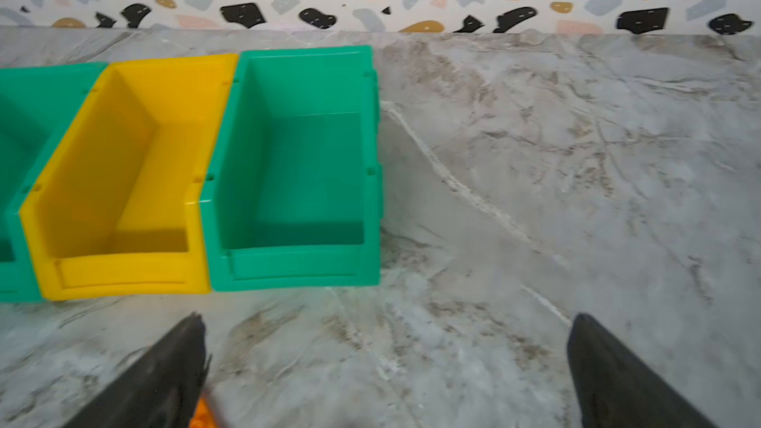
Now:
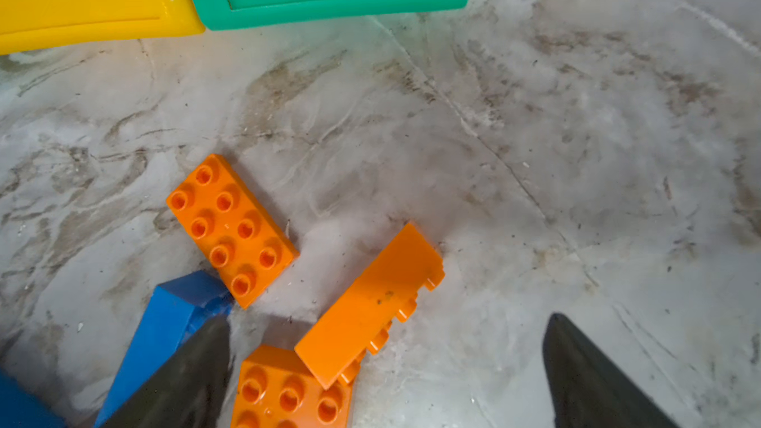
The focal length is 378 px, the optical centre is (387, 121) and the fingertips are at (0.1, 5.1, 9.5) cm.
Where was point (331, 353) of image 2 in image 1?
out of view
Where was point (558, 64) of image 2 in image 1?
[444, 325]
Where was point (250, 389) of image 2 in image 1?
out of view
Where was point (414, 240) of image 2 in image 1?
out of view
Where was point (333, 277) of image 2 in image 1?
out of view
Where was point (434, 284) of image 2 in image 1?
out of view
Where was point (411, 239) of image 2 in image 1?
out of view
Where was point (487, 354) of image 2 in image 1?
out of view
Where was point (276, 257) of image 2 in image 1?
out of view
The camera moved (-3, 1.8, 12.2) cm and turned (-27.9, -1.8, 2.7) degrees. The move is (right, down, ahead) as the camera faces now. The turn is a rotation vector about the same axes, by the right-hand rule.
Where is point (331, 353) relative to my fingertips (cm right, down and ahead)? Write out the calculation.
Same point in image 1: out of view, so can't triangulate
Estimated depth ≈ 14.7 cm
Right of the camera ≈ -2.2 cm
Down from the camera ≈ 8.4 cm
From the fingertips = (right, down, depth) - fingertips = (-2.2, 8.4, 14.7) - (0.1, 5.1, 9.5) = (-2.3, 3.3, 5.2) cm
Between the fingers? no
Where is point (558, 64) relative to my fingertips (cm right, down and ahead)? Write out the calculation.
Same point in image 1: (444, 325)
Lens distortion: small
With the camera's turn undone = (444, 325) rotated by (27.9, 1.8, -2.7) degrees = (453, 122)
Shift in x = 453 - 558 = -105 px
Pixels from centre = 453 - 387 = 66 px
Depth = (focal length * move right - pixels from centre * move ahead) / shift = (378 * (-3) - 66 * 12.2) / (-105) = (-1134 - 805.2) / (-105) = -1939.2 / (-105) = 18.5 cm
Right of the camera ≈ 8.4 cm
Down from the camera ≈ -2.6 cm
From the fingertips = (right, down, depth) - fingertips = (8.4, -2.6, 18.5) - (0.1, 5.1, 9.5) = (8.3, -7.7, 9.0) cm
Between the fingers? no
